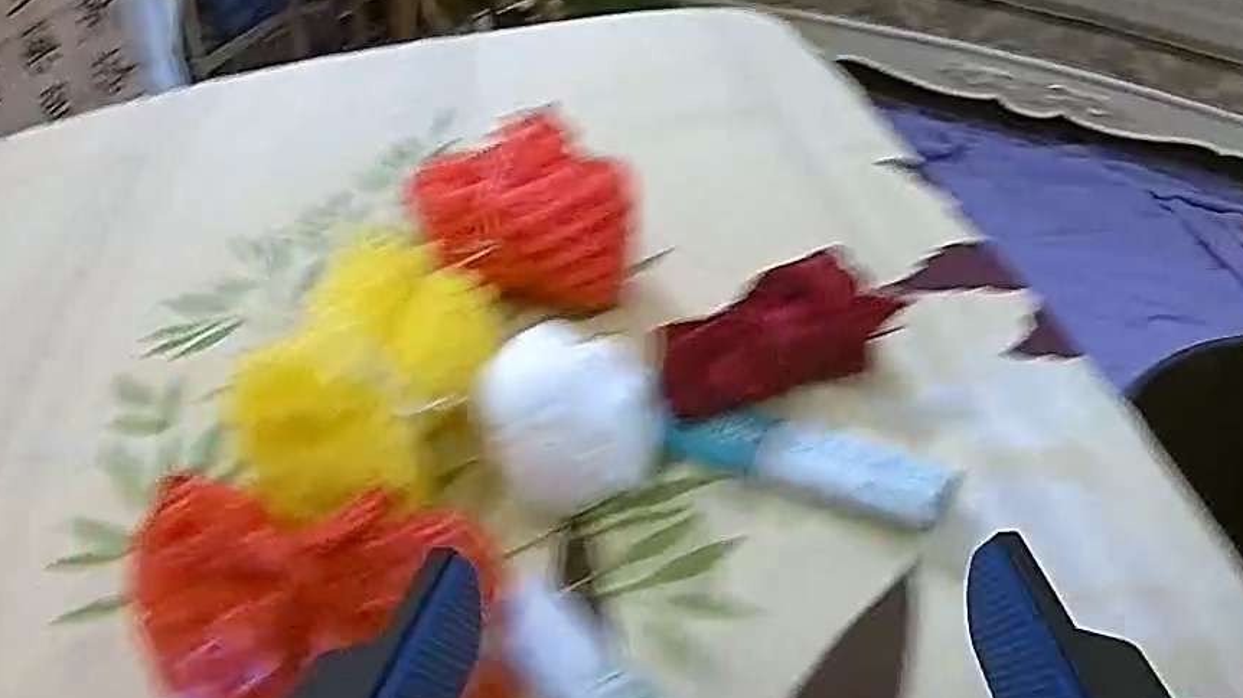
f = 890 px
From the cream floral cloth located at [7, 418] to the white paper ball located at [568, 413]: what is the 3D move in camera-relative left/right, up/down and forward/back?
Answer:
right by 19.8 cm, then up by 1.0 cm, then back by 2.4 cm
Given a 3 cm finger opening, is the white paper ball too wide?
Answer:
yes
